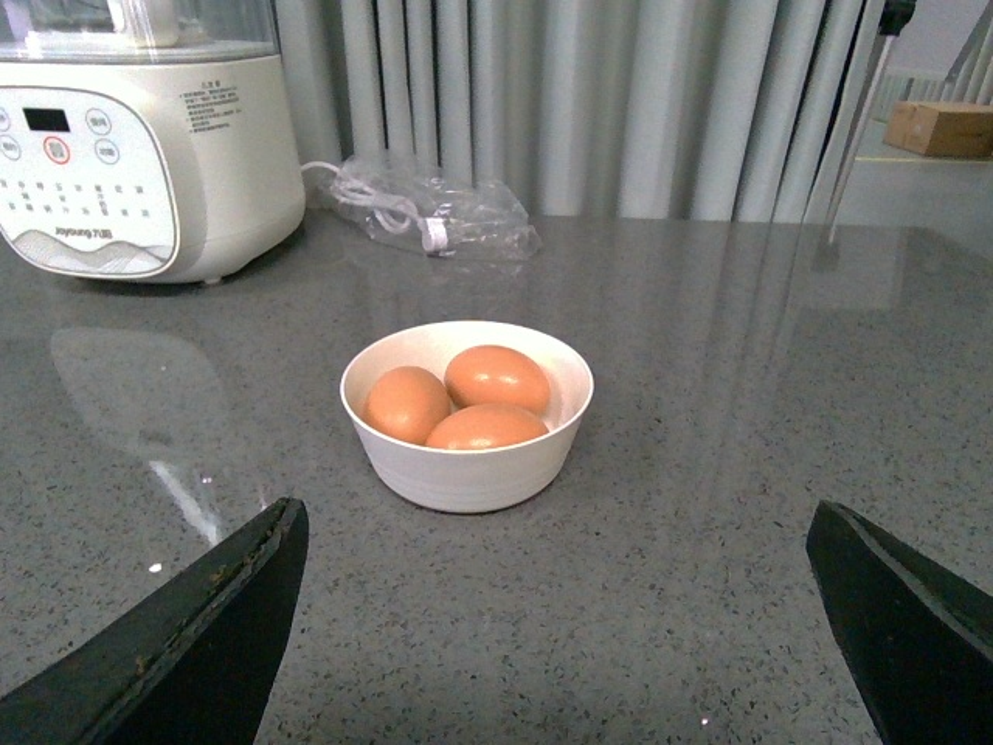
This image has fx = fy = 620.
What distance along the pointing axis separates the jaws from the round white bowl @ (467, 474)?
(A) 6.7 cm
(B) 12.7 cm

B

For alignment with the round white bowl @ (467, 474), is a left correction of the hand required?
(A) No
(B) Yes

B

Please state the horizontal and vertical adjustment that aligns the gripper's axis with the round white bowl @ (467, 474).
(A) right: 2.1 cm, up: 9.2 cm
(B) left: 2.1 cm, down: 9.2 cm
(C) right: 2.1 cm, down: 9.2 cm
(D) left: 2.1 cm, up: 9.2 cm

B

